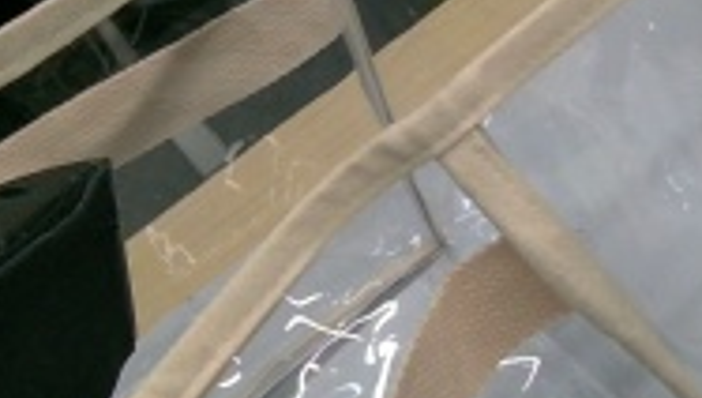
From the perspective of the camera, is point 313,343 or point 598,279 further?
point 313,343

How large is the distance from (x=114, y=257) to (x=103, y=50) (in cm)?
16.9

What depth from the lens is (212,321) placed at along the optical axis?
0.161 meters

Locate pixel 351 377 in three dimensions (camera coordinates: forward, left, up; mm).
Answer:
(353, -1, -76)

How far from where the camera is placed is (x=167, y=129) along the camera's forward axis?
26.3 cm

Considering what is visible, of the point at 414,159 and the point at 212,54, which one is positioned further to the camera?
the point at 212,54

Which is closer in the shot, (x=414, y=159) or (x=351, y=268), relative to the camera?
(x=414, y=159)

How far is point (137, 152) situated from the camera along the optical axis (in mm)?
266

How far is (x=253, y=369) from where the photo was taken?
0.375 metres

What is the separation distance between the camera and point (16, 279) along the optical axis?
0.248ft

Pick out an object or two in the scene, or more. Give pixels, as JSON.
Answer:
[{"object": "bag", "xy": [651, 200]}]

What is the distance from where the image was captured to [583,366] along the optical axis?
0.314 metres

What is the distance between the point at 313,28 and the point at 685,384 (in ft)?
0.493

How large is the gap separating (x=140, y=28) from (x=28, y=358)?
0.191 m

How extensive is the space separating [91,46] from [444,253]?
191 mm

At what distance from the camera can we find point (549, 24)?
155 millimetres

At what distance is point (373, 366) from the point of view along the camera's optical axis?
353 mm

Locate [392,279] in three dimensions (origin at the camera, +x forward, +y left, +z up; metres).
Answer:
(0.378, -0.020, -0.037)
